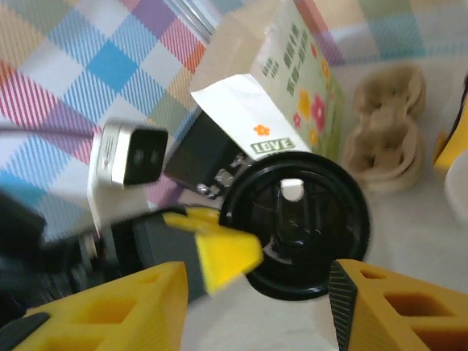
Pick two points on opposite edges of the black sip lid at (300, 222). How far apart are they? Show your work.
True span ≈ 6.8 cm
Edge pixels: (261, 242), (361, 192)
Apparent span = √((361 - 261)² + (242 - 192)²) = 112 px
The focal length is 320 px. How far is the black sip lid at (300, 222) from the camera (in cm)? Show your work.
Depth = focal length × true span / apparent span = 320 × 6.8 / 112 = 19.4 cm
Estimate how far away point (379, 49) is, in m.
0.658
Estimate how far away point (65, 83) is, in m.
0.663
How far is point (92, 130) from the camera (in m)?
0.710
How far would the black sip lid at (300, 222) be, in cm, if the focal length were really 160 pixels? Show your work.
Depth = focal length × true span / apparent span = 160 × 6.8 / 112 = 9.7 cm
